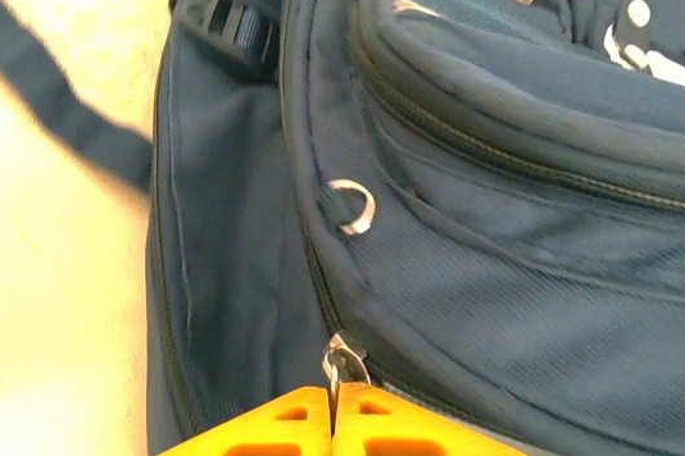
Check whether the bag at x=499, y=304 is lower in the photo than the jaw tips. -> no
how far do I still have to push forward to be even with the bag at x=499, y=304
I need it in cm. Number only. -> 0.8
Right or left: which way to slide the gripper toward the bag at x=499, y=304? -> right
